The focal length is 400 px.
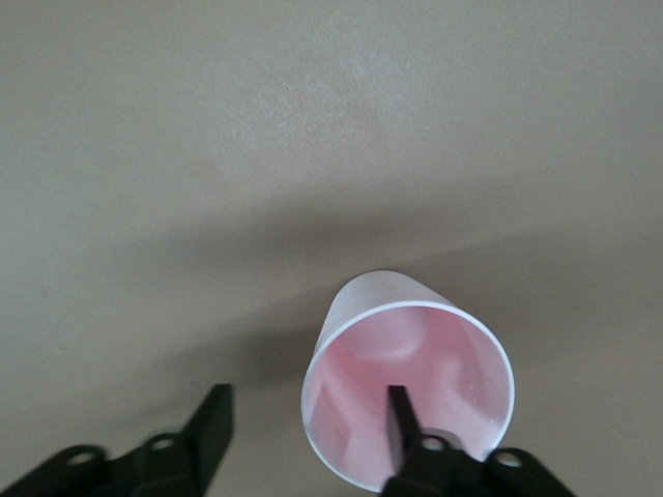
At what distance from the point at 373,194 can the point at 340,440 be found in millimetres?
116

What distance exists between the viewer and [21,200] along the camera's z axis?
0.201m

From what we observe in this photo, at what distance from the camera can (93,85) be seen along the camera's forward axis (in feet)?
0.628

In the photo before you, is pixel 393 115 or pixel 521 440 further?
pixel 521 440

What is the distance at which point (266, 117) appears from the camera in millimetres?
196

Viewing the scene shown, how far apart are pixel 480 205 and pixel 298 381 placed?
0.137 metres

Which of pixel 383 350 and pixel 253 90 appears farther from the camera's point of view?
pixel 383 350

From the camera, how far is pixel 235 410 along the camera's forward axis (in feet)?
0.742

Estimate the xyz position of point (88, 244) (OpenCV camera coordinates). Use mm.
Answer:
(-127, -4, 206)

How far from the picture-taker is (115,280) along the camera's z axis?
21.0cm

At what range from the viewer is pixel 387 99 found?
0.196m

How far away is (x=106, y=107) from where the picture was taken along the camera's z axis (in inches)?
7.62

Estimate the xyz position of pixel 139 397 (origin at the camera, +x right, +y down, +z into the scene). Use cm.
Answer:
(-11.0, 8.1, 22.3)

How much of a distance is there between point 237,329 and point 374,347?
0.245 feet

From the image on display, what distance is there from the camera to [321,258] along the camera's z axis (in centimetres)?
21.1

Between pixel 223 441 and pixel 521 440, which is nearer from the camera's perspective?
pixel 223 441

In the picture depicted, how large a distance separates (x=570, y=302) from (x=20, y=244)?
0.964 ft
